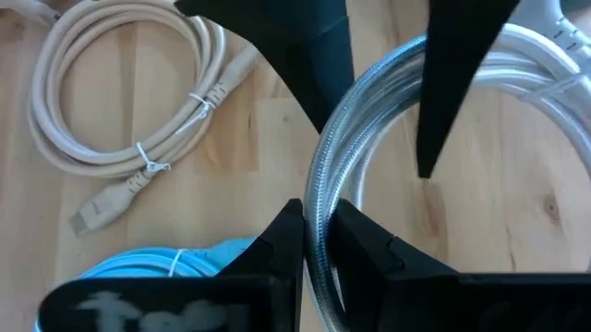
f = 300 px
(1) Do you know how wide the plug at (105, 207) is in centimeters? Leave out the unit.
Solution: 1.9
(2) How long would the plug at (105, 207) be if I held it up to a ruler in centimeters? Leave out the unit.
Solution: 6.2
(3) Where along the depth axis is the plug at (105, 207), counting from the camera in centimeters? Leave out the unit.
Solution: 18.5
